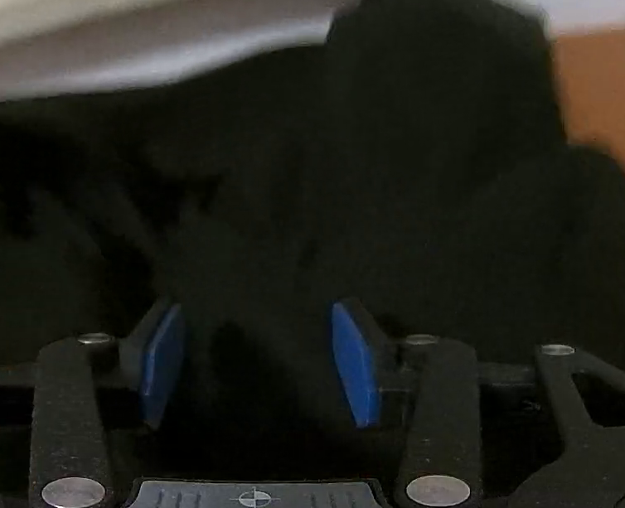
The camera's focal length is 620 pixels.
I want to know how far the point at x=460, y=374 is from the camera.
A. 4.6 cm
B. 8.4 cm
B.
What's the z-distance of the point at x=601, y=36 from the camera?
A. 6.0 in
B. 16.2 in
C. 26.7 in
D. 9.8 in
B.
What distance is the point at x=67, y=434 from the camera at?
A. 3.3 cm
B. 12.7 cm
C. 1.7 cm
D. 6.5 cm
D.
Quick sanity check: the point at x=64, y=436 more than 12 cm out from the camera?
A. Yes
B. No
B.
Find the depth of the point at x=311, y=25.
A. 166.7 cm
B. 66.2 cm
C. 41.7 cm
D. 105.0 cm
C.
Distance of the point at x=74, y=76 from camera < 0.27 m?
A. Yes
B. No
B.
